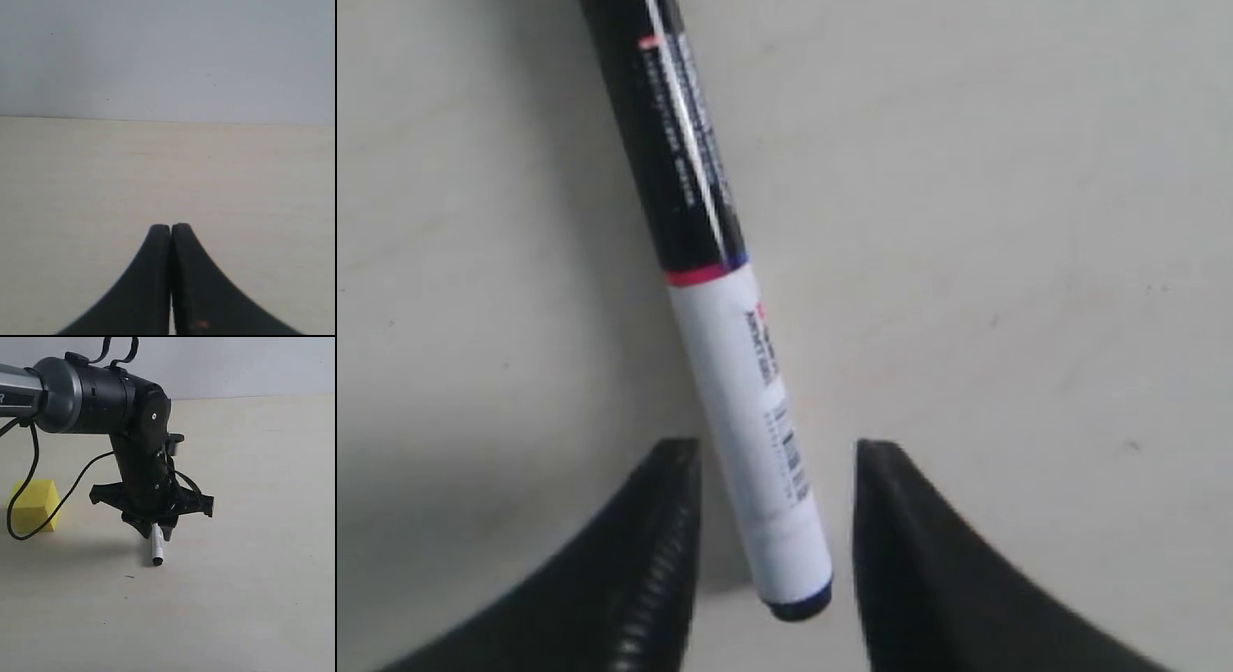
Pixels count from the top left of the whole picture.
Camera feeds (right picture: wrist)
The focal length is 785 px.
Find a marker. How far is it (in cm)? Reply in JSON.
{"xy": [701, 229], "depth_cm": 12.2}
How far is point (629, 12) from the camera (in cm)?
11.4
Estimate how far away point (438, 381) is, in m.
0.140
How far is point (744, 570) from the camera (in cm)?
15.5
